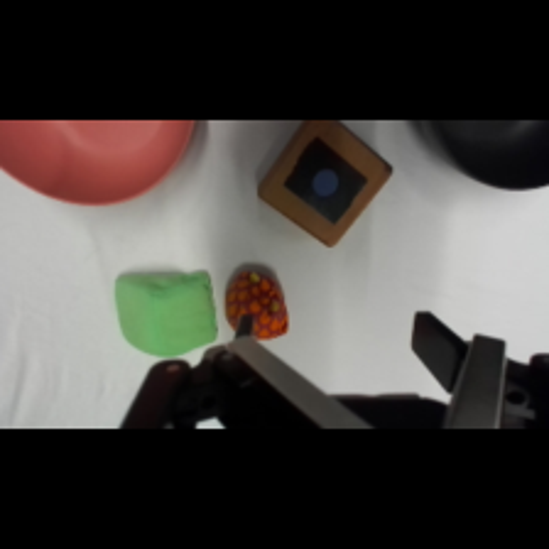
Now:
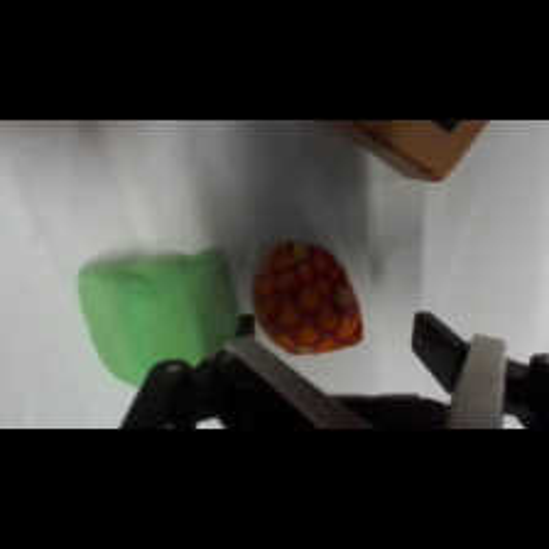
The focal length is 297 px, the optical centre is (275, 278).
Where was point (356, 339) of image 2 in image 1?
[282, 331]
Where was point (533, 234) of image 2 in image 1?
[398, 276]
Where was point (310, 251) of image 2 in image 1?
[260, 278]
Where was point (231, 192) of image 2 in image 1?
[216, 238]
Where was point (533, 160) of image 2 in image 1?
[395, 234]
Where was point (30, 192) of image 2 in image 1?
[91, 228]
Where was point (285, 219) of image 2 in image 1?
[248, 256]
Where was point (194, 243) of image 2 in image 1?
[190, 267]
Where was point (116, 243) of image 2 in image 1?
[141, 263]
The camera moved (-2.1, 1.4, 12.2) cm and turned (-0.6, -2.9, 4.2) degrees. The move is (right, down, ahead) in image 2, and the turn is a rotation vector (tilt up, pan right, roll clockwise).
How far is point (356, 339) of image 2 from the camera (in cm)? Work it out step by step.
Match in image 1: (282, 331)
Lens distortion: small
Corrected for the turn = (282, 331) rotated by (0.6, 2.9, -4.2) degrees = (301, 327)
Parallax in x = 301 − 356 = -55 px
Pixels from centre = 301 − 275 = 26 px
Depth = (focal length × move right − pixels from centre × move ahead) ÷ parallax = (297 × (-2.1) − 26 × 12.2) ÷ (-55) = (-623.7 − 317.2) ÷ (-55) = -940.9 ÷ (-55) = 17.1 cm
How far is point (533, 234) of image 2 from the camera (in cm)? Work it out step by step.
Match in image 1: (398, 276)
Lens distortion: small
Corrected for the turn = (398, 276) rotated by (0.6, 2.9, -4.2) degrees = (415, 263)
Parallax in x = 415 − 533 = -118 px
Pixels from centre = 415 − 275 = 140 px
Depth = (focal length × move right − pixels from centre × move ahead) ÷ parallax = (297 × (-2.1) − 140 × 12.2) ÷ (-118) = (-623.7 − 1708) ÷ (-118) = -2331.7 ÷ (-118) = 19.8 cm
